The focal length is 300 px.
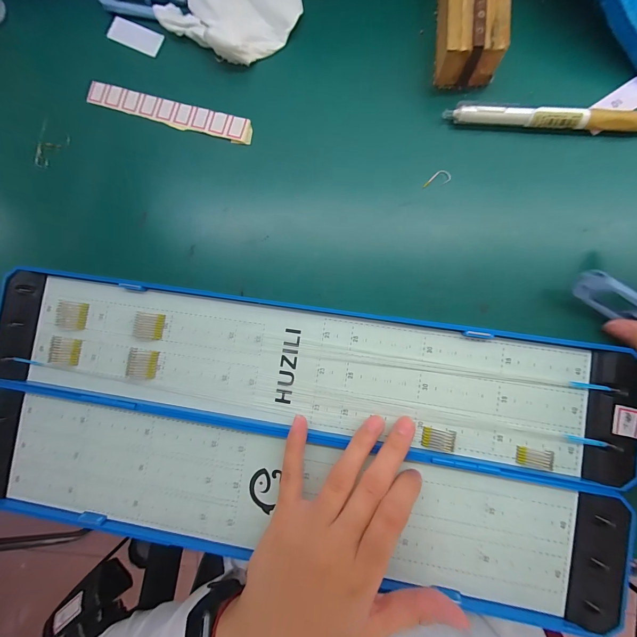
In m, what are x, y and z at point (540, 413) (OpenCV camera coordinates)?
(0.146, 0.062, 0.199)

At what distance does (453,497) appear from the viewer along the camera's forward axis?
7.90 inches

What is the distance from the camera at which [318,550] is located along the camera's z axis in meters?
0.171

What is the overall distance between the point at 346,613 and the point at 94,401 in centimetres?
21.2

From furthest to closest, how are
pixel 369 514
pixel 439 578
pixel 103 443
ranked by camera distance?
pixel 103 443 > pixel 439 578 > pixel 369 514

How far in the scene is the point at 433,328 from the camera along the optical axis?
0.208m

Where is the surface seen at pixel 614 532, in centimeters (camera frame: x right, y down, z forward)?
(18.2, 13.2, 18.6)

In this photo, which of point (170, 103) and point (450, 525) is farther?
point (170, 103)

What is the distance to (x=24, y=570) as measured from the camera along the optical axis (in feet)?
3.876

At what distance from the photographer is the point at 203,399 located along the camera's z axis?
0.721 feet

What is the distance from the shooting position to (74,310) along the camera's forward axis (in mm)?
227

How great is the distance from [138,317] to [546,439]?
11.48 inches

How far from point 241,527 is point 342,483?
90 mm

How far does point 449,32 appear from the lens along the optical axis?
193 mm

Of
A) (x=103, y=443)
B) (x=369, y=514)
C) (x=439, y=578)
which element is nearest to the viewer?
(x=369, y=514)

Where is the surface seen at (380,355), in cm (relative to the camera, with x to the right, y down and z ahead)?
(4.3, 2.6, 21.0)

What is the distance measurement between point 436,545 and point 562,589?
80mm

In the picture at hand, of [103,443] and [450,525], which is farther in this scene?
[103,443]

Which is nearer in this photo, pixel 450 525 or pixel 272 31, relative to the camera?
pixel 450 525

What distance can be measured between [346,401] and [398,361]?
0.045 m

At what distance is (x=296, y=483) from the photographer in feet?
0.634

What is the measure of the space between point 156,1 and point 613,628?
0.528m

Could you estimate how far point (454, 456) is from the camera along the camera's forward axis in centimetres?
19.7
